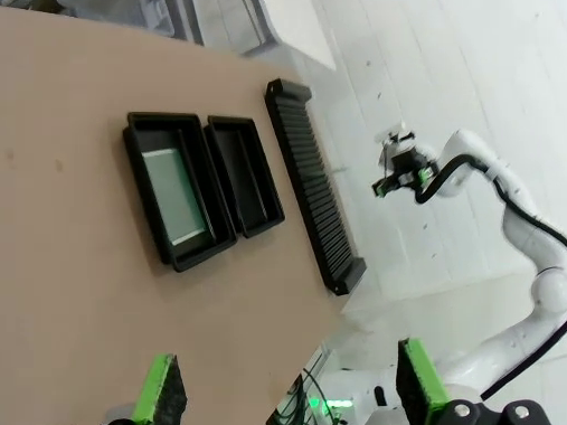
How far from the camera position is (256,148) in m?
0.676

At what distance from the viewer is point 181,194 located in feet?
1.678

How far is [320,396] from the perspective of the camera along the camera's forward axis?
3.079ft

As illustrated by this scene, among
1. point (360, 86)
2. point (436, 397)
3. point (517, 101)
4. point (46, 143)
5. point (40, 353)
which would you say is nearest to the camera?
point (436, 397)

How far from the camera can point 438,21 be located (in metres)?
1.741

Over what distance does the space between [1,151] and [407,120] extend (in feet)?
5.975

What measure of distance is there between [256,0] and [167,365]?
1.155 meters

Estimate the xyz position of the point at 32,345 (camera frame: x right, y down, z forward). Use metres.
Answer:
(-0.211, 0.108, 0.280)

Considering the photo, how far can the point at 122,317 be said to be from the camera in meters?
0.377

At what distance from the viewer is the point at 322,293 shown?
81.3 centimetres

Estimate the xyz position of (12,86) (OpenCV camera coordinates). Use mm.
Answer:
(-262, -124, 317)

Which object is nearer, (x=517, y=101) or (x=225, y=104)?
(x=225, y=104)

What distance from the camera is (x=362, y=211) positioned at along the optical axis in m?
1.996

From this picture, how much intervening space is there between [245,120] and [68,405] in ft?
1.648

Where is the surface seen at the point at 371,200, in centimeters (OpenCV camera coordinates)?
(43.6, -6.0, 197.0)

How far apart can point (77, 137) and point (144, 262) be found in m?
0.154

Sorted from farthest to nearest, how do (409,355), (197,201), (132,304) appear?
(197,201), (132,304), (409,355)

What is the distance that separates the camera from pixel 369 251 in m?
2.007

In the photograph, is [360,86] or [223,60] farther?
[360,86]

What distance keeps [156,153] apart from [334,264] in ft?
1.601

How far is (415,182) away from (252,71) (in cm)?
42.3

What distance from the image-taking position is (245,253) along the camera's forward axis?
0.608 metres

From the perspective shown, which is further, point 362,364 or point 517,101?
point 362,364
